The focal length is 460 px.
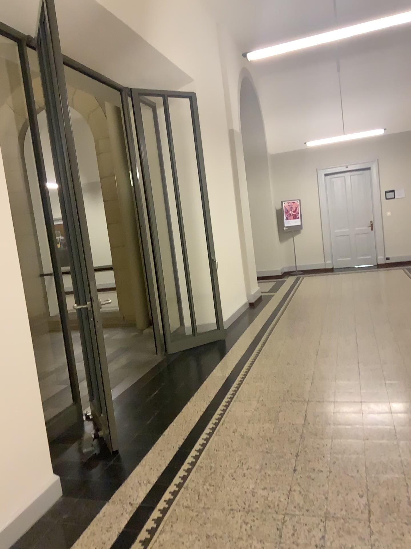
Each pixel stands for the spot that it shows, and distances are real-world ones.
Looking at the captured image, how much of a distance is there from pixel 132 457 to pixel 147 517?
674mm

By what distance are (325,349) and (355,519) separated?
106 inches

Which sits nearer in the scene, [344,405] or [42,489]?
[42,489]

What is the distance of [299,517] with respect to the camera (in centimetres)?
226

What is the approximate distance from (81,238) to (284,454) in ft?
6.24

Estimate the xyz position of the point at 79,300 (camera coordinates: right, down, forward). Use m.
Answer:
(-0.89, 0.23, 3.23)

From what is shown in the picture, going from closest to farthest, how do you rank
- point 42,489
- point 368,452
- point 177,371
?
point 42,489, point 368,452, point 177,371

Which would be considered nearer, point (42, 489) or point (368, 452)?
point (42, 489)

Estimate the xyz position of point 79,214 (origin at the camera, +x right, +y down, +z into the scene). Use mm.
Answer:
(-817, -352, 2971)

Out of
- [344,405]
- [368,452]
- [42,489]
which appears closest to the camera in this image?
[42,489]

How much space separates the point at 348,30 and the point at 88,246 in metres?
2.75

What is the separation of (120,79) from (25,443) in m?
3.70

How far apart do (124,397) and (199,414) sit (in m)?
0.73

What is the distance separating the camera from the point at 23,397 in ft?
8.13

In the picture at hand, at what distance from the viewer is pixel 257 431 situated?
3.21 meters

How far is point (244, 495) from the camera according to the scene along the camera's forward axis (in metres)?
2.49

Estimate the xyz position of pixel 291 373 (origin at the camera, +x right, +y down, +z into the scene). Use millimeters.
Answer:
(812, 980, 4273)

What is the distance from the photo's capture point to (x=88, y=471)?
2.92 m

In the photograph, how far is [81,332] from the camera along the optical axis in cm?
344

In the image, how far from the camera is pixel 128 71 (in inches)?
186

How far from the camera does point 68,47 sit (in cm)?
402

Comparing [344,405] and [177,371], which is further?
[177,371]

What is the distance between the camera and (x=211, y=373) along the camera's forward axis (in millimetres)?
4512
